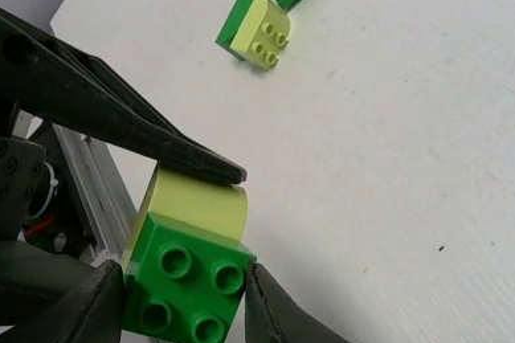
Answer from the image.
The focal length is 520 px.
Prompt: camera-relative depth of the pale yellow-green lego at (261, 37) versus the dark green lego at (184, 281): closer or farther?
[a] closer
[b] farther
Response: b

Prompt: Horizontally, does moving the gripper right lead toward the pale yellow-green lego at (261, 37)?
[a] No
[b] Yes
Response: b

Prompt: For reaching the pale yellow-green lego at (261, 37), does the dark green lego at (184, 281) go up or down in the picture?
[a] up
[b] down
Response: a

